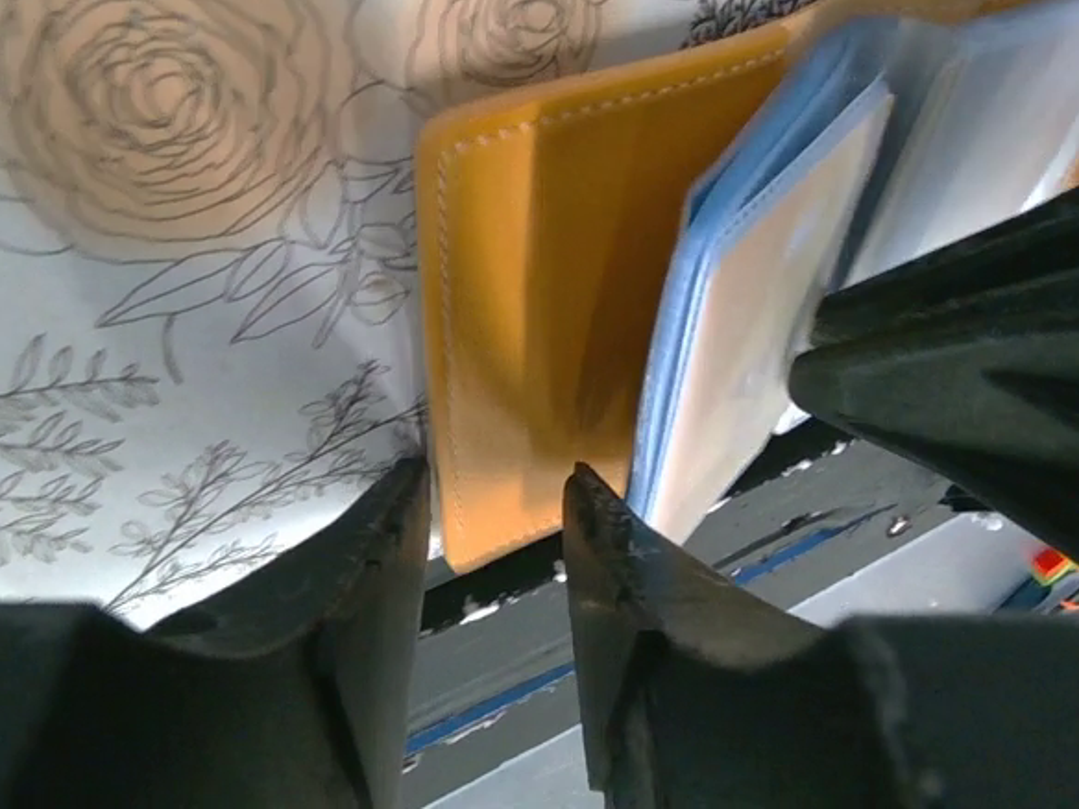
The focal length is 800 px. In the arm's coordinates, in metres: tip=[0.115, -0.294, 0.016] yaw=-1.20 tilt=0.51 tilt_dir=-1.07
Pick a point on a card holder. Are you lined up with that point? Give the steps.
Card holder: pixel (560, 163)
Where the gripper would land: (488, 470)
Gap right in the picture ≈ 0.011 m
Gap up in the picture ≈ 0.063 m
Picture right, in the arm's axes = (cos(yaw), sin(yaw)) = (cos(-1.20), sin(-1.20)) = (0.362, -0.932)
Picture up, in the arm's axes = (-sin(yaw), cos(yaw)) = (0.932, 0.362)
Move = gap right × picture right + gap up × picture up = 0.011 × (0.362, -0.932) + 0.063 × (0.932, 0.362) = (0.063, 0.013) m
Target = tip + move = (0.115, -0.294) + (0.063, 0.013) = (0.178, -0.281) m
Length of the move = √(0.063² + 0.013²) = 0.064 m
Lined up (within 0.02 m)? 0.064 ≥ 0.02, so no
